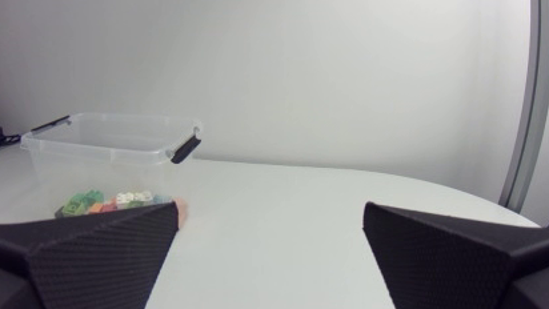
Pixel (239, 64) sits 74 cm from the camera.
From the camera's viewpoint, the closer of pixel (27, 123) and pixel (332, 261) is pixel (332, 261).
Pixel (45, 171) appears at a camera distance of 39 cm.
